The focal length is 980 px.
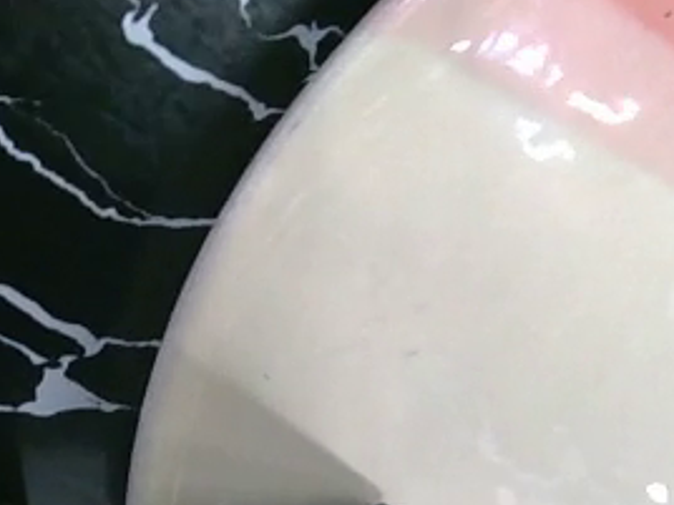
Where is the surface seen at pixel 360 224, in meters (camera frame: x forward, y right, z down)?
(0.133, 0.003, -0.003)

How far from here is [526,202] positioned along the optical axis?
0.140m

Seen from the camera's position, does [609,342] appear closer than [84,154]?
No

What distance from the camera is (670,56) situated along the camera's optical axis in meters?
0.138

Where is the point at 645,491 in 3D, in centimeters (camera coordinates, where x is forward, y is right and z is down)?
(16.5, 5.0, 4.0)

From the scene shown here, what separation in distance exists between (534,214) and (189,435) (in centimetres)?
5.6

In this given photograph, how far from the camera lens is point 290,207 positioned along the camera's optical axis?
0.128 m

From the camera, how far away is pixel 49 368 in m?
0.135

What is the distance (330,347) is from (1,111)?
0.054 m

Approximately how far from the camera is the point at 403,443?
14.9 cm

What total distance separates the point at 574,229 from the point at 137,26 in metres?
0.066

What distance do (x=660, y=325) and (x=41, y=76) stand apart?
0.096 metres

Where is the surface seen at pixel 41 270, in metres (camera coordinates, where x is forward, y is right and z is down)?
(0.131, -0.040, 0.002)

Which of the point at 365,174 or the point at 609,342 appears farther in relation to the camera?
the point at 609,342

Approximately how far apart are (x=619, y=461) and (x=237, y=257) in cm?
7.5

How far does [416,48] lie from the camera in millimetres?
124

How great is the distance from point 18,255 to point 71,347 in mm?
16

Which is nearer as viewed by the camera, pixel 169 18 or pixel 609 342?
pixel 169 18

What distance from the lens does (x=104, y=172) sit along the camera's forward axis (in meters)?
0.129

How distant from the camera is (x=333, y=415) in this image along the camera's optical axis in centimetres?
14.3

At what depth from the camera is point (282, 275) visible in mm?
131
